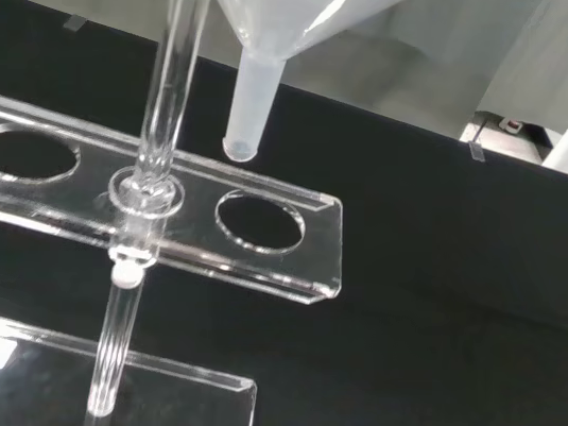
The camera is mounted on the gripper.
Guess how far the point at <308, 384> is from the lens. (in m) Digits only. 0.489
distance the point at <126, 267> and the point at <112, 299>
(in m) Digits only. 0.050
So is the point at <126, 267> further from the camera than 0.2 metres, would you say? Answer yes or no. Yes.
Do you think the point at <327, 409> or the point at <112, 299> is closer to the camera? point at <112, 299>
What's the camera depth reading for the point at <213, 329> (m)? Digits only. 0.503
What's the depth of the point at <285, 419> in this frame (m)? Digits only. 0.459
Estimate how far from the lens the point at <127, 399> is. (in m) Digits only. 0.434
